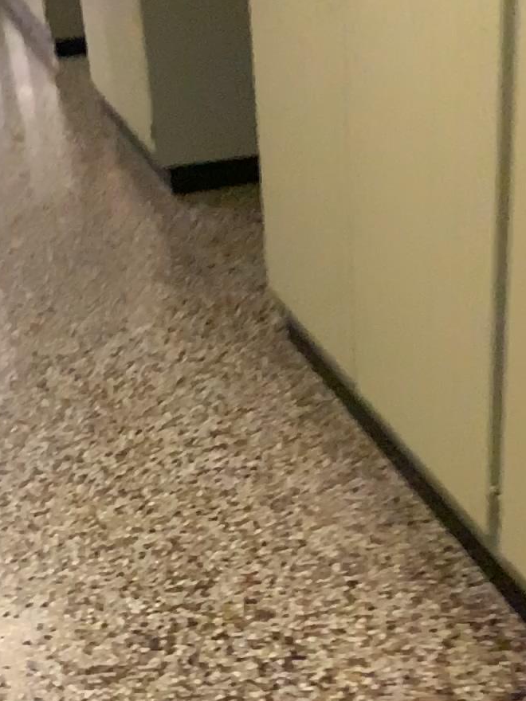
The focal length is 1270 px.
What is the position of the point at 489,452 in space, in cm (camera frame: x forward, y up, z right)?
(209, -17, 37)

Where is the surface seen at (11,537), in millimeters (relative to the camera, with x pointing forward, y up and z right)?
(2538, -378, -512)

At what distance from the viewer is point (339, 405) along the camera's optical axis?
9.57 feet

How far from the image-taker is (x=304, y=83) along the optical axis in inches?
105

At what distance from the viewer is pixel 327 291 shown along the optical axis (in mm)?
2834

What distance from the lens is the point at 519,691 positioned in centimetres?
201

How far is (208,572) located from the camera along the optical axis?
2370 mm

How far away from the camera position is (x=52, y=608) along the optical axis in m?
2.30

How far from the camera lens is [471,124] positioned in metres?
1.99

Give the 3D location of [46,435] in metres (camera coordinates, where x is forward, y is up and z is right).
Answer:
(2.93, -0.20, -0.50)

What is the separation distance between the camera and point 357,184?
2422 mm

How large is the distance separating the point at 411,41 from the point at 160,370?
134 centimetres

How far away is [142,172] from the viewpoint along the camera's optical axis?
4.68 metres
